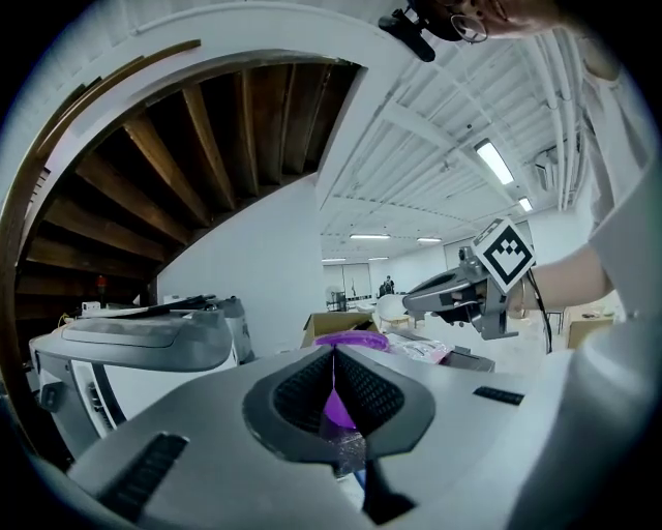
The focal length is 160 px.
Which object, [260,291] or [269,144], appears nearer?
[269,144]

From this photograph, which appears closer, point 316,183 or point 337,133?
point 337,133

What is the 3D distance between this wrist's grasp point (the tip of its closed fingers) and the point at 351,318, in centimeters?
121.1

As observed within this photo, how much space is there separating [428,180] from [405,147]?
90.5 cm

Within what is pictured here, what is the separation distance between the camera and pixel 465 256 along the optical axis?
19.4cm

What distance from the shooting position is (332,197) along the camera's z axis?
2.50 m

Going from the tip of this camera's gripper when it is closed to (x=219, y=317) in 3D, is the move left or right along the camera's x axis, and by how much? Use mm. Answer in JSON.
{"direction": "left", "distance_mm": 379}

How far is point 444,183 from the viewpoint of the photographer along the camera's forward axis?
2.11 m

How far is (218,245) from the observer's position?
1344 millimetres

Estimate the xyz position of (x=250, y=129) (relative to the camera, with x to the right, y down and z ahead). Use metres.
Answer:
(-0.522, -0.890, 0.764)

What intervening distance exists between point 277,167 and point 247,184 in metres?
0.33

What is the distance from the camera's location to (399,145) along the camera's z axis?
1.46 meters

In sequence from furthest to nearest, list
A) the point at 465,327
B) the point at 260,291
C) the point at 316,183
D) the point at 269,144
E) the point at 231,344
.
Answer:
the point at 465,327, the point at 316,183, the point at 260,291, the point at 269,144, the point at 231,344

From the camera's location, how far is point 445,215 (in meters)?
3.23

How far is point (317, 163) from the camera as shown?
1697mm

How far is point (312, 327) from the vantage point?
3.438ft

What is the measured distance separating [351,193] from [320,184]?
0.80m

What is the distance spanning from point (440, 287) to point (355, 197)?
106.67 inches

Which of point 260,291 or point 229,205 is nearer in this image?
point 229,205

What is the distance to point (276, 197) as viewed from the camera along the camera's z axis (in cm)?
161.4

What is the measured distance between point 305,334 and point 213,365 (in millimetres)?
972

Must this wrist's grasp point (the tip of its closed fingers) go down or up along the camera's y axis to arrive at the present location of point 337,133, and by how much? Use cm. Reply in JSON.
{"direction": "up", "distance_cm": 119.4}

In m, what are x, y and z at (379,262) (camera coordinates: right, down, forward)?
(1.517, -0.100, 4.766)

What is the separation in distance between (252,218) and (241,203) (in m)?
0.20

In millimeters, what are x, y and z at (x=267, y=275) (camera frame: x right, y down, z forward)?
(-656, 107, 1552)

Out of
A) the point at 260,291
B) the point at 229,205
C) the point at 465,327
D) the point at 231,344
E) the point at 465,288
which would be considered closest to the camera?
the point at 465,288

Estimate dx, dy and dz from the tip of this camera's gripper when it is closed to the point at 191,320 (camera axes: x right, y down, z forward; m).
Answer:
(-0.397, 0.100, 0.229)
